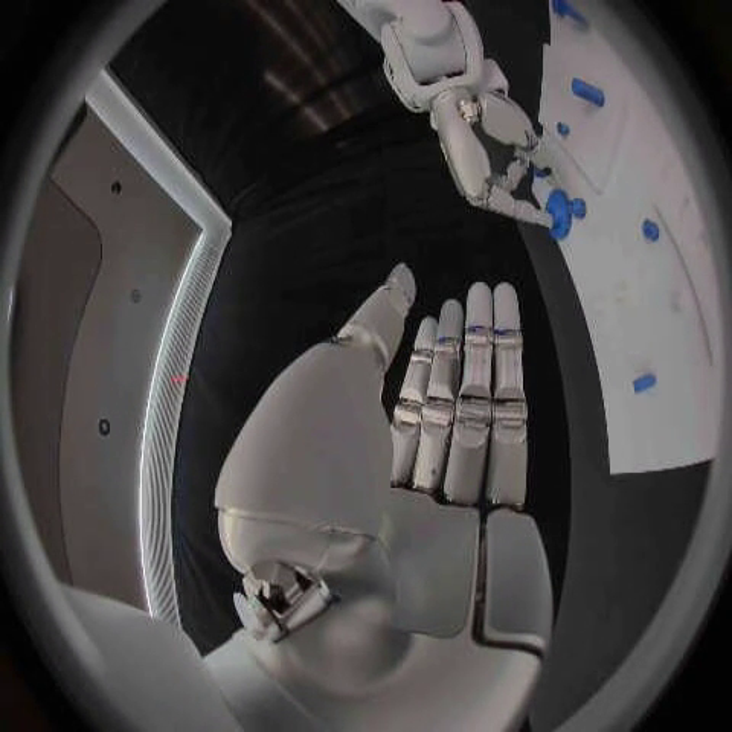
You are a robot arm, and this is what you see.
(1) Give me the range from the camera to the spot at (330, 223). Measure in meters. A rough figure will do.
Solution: Approximately 0.99 meters.
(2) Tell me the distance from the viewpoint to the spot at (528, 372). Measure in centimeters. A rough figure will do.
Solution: Approximately 53 centimeters.
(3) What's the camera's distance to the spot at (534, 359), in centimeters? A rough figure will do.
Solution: Approximately 54 centimeters.
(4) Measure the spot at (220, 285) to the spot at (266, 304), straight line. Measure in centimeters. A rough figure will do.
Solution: Approximately 62 centimeters.
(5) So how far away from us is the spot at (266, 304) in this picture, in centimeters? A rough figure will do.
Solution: Approximately 98 centimeters.
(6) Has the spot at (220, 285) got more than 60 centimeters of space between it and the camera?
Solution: Yes.
